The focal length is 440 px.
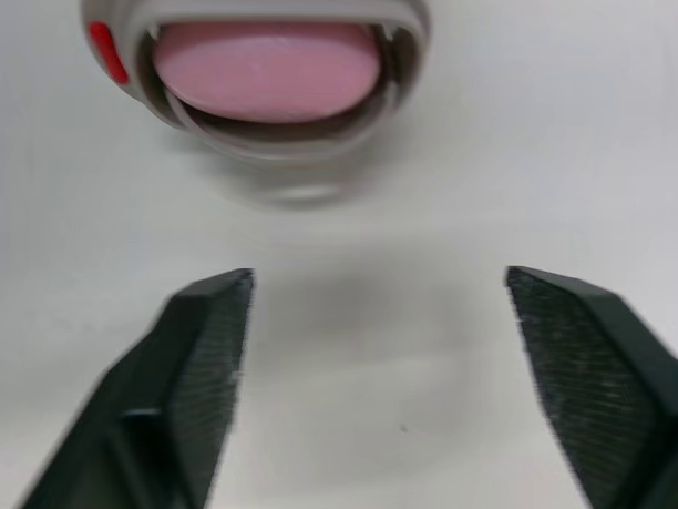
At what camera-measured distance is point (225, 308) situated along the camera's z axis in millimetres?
81

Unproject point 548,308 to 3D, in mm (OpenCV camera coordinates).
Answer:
(41, 11, 84)

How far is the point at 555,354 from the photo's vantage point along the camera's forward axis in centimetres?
8.1

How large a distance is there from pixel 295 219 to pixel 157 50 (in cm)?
6.2

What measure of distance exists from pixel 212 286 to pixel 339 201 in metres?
0.064

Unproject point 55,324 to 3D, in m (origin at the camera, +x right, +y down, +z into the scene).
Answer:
(-0.078, 0.019, 0.118)

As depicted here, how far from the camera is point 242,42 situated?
8.4cm

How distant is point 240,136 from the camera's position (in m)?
0.102

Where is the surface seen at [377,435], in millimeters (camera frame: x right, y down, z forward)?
(10, 49, 118)

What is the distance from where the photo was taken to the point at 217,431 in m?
0.075

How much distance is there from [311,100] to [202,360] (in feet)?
0.187

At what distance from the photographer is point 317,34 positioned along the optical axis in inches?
3.35

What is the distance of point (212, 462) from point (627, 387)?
66 mm

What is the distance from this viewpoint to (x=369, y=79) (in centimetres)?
9.3

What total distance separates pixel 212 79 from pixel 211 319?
49mm

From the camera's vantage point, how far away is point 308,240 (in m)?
0.135

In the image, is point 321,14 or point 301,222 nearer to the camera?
point 321,14

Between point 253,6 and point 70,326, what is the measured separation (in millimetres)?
96

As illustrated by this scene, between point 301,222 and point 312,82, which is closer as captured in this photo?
point 312,82

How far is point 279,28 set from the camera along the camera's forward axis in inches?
3.29

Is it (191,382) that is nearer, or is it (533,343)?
(191,382)

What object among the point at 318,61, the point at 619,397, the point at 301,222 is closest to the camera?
the point at 619,397

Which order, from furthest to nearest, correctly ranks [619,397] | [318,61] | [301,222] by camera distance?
[301,222] → [318,61] → [619,397]
